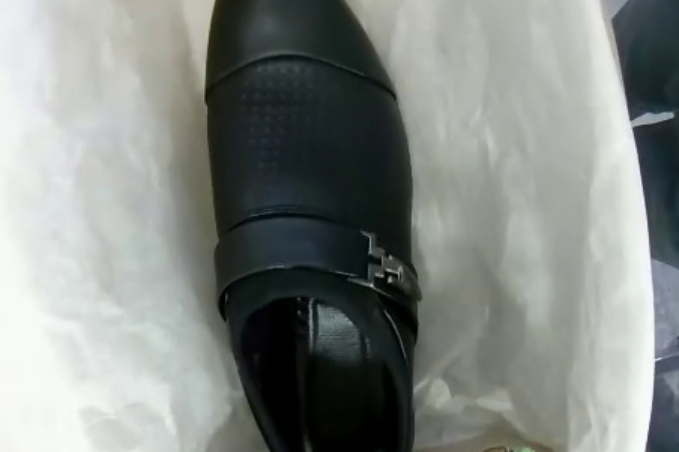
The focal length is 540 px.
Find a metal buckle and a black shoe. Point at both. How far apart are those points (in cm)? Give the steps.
Metal buckle: at (388, 271), depth ≈ 21.5 cm
Black shoe: at (307, 135), depth ≈ 21.2 cm
Offset in the image plane ≈ 6.3 cm
Depth offset = 21.5 − 21.2 = 0.3 cm
Distance = √(offset in the image plane² + depth offset²) = √(6.3² + 0.3²) = 6.3 cm
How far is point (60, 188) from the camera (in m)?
0.175
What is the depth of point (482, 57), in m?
0.221
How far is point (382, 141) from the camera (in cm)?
22.7
